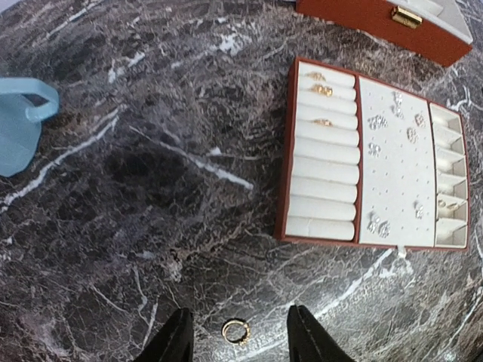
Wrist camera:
To set a sponge in the opposite half of the image from the cream-lined tray seen at column 374, row 173, should the robot put it in the right or left half?
left

Measuring the gap starting at the blue cup and ending at the gripper, which direction would the ruler point, from the camera's view, right or left?
right

On which side of the blue cup, left or right as the camera sees it, should a brace go so it doesn't tip when the gripper pulls it sideways?
right

